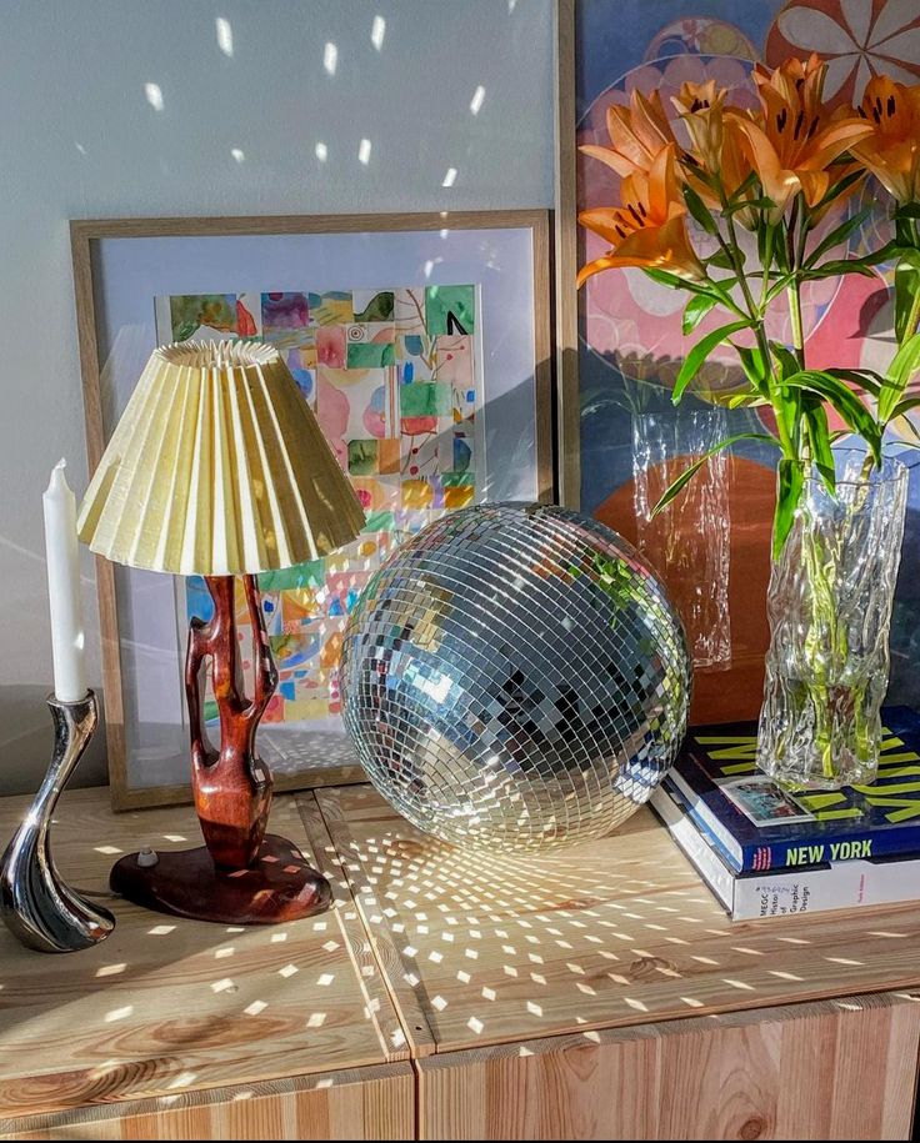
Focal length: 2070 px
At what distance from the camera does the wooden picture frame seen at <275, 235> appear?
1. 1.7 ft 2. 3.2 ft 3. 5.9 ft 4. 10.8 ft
3

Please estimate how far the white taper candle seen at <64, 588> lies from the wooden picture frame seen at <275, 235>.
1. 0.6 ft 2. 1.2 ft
2

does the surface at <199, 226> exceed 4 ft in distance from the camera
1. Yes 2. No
1

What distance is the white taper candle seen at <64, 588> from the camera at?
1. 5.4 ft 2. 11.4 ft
1

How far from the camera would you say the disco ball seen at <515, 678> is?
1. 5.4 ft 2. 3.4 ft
1

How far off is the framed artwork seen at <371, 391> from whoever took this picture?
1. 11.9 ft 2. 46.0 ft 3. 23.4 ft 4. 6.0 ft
4

